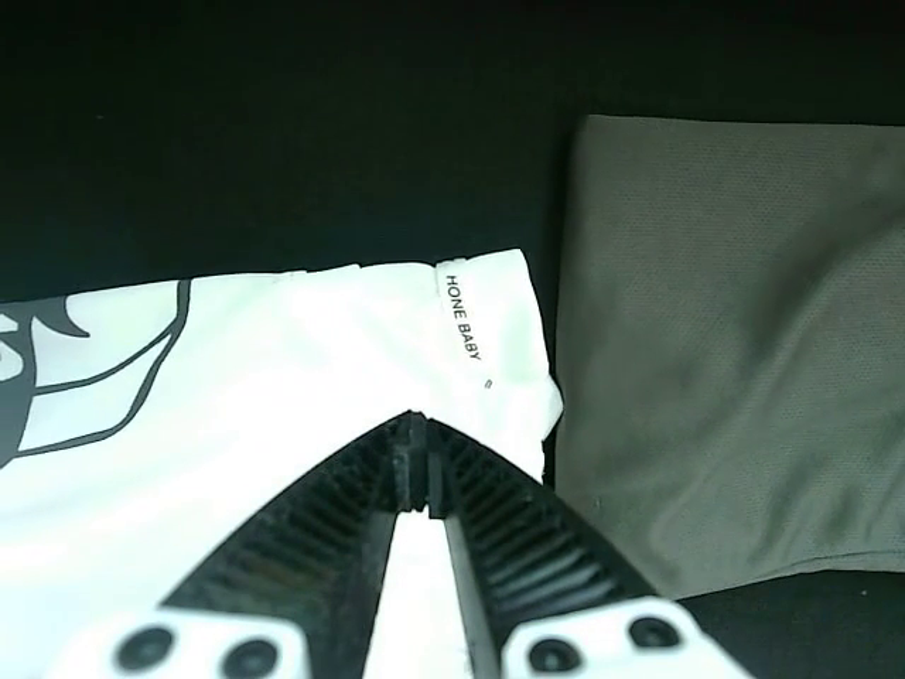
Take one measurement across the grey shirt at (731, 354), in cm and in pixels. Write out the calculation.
True span ≈ 14.3 cm
Endpoints: (731, 126), (731, 584)
Apparent span = 584 - 126 = 458 px
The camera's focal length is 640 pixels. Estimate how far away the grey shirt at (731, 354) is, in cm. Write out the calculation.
Distance from the camera = focal length × true span / apparent span = 640 × 14.3 / 458 = 20.0 cm
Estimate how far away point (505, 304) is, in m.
0.210
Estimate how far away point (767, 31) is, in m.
0.215
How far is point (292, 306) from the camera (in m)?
0.210
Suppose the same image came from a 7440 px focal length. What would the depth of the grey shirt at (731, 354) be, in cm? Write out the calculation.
Distance from the camera = focal length × true span / apparent span = 7440 × 14.3 / 458 = 232.3 cm
